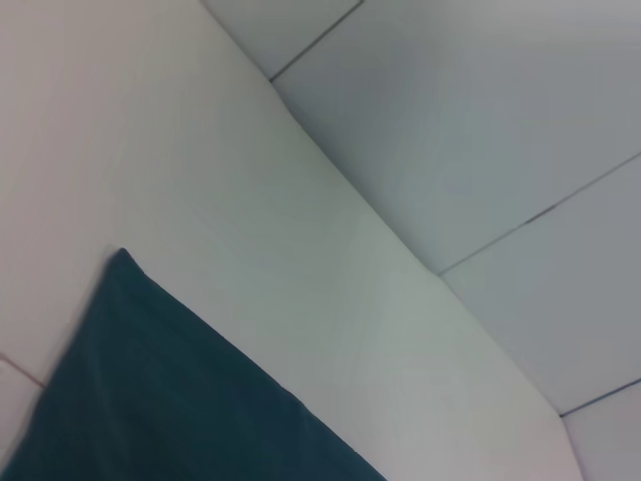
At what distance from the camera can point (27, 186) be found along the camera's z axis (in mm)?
366

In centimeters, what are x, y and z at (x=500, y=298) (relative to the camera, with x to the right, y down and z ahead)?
(29.0, 8.3, 95.4)

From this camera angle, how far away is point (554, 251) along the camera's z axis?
0.89 m

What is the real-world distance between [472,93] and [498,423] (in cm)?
42.9

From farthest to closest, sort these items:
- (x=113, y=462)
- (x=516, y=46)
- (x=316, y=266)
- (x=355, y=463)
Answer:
(x=516, y=46)
(x=316, y=266)
(x=355, y=463)
(x=113, y=462)

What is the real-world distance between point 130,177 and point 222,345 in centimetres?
14.3

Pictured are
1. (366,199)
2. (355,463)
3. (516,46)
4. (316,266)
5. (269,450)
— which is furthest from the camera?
(366,199)

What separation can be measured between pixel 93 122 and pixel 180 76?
0.600 ft

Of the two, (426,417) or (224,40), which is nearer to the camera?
(426,417)

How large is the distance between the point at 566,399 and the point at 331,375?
0.69m

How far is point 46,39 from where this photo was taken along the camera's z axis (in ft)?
1.52

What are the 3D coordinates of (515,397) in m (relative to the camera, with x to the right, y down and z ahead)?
(0.305, 0.232, 0.933)

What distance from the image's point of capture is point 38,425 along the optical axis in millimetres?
287

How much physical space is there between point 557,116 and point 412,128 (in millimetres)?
180

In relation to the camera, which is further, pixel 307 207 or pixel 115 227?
pixel 307 207

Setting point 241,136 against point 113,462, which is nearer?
point 113,462

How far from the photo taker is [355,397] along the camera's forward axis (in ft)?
1.78

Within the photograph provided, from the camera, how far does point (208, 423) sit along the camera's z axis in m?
0.38

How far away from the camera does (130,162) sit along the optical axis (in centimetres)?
46.4

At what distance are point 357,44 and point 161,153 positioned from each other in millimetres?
355

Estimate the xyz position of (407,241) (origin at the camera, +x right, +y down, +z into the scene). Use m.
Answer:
(0.139, -0.006, 0.912)

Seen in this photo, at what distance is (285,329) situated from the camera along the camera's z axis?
511mm

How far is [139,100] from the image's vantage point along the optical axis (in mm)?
525
